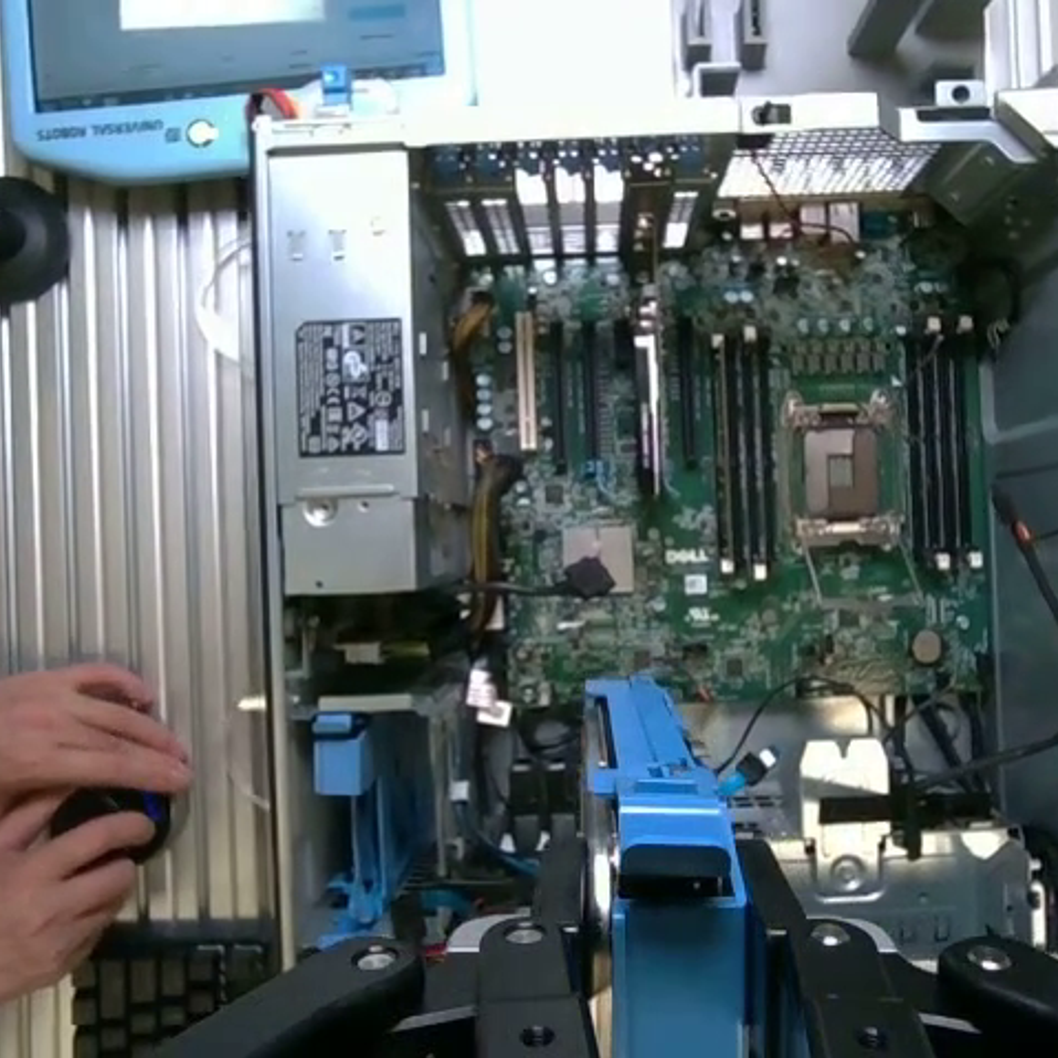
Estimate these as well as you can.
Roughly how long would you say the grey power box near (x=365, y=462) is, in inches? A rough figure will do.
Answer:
It's about 8 inches long.
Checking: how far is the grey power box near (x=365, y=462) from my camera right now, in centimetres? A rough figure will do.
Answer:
Looks like 41 centimetres.
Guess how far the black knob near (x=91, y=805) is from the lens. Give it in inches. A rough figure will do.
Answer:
Close to 21 inches.
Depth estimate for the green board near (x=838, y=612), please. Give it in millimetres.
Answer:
Estimated at 554 millimetres.
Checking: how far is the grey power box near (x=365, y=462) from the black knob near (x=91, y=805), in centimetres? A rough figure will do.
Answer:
Close to 31 centimetres.
